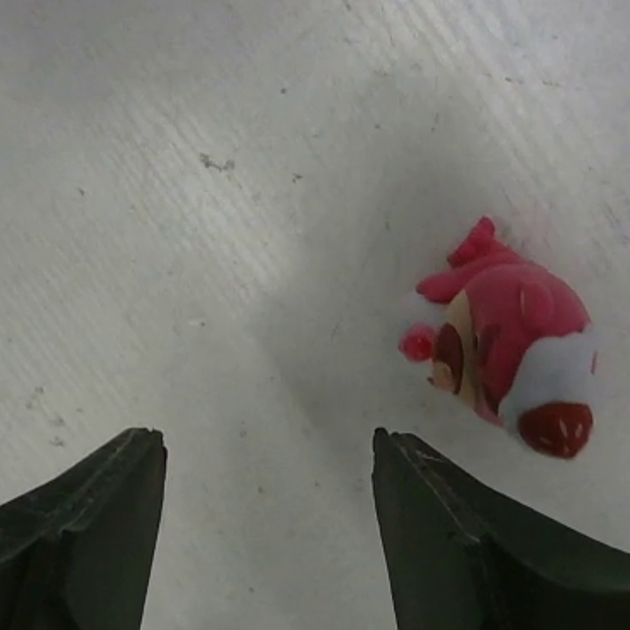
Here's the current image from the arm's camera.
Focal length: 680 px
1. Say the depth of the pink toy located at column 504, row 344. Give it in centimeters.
That's 13.5 cm.
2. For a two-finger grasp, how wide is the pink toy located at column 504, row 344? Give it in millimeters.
About 32 mm.
